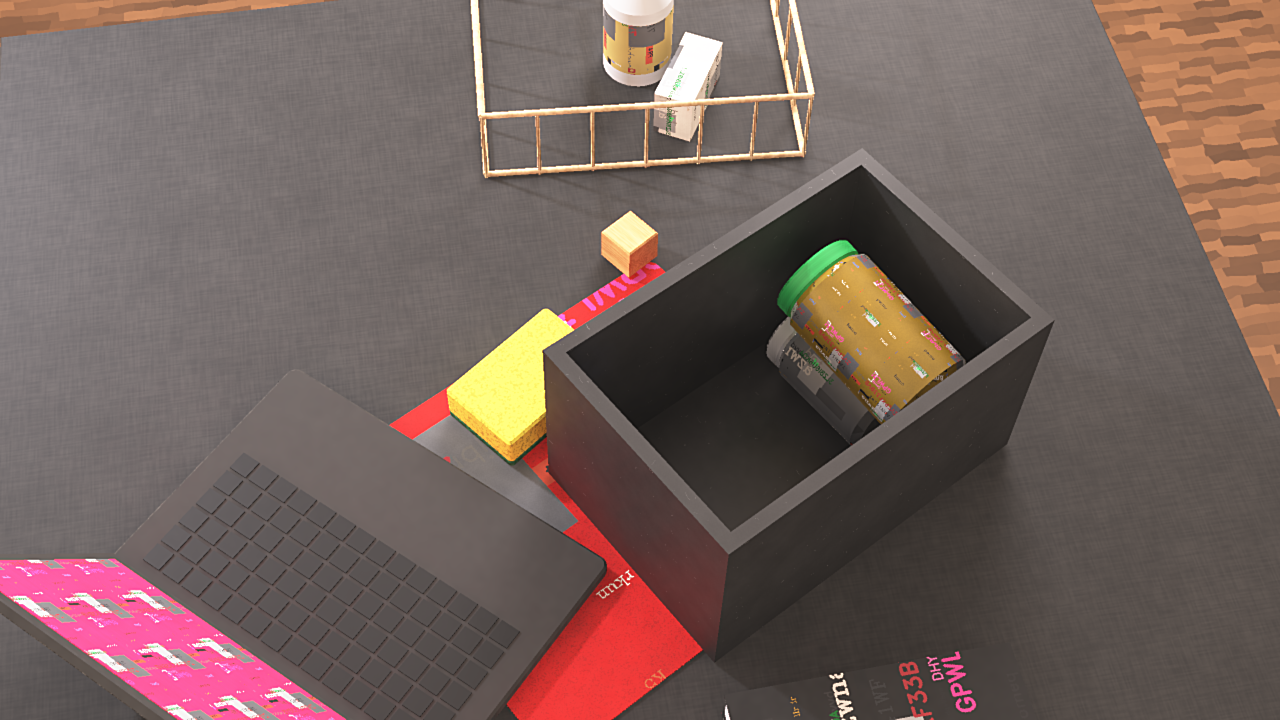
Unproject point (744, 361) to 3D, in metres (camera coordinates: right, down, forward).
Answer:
(0.084, 0.001, 1.370)

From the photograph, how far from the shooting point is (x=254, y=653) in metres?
1.21

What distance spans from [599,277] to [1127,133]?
0.50m

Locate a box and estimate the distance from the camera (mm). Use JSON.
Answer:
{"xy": [687, 83], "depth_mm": 1476}

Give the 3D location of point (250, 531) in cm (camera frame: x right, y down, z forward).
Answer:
(-29.0, 12.8, 126.5)

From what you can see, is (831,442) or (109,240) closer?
(831,442)

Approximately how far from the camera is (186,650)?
1142mm

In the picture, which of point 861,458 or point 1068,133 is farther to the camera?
point 1068,133

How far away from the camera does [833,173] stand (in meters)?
1.26

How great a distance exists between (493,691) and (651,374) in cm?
26.3

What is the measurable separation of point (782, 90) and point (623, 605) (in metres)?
0.53

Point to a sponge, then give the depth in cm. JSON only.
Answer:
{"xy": [509, 391], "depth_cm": 131.2}

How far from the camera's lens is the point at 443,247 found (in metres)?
1.43

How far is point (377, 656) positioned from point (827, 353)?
391 mm

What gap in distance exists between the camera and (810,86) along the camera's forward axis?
1.44m

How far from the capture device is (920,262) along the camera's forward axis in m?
1.27

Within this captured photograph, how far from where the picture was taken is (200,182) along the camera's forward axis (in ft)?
4.82

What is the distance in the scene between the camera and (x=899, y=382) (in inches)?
47.56

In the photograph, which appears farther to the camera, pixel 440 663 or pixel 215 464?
pixel 215 464
